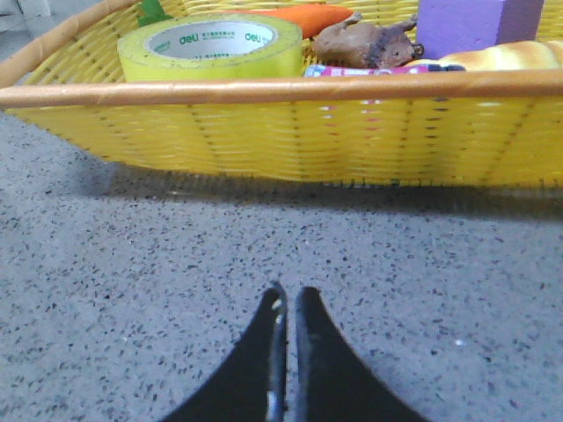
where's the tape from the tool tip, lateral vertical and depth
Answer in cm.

left 5.0 cm, up 6.7 cm, forward 23.0 cm

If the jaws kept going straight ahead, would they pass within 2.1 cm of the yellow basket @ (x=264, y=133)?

no

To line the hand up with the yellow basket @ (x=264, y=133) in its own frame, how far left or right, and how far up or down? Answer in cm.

left 0.8 cm, up 3.3 cm

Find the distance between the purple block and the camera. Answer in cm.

29.1 cm

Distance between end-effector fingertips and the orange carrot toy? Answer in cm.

30.5 cm

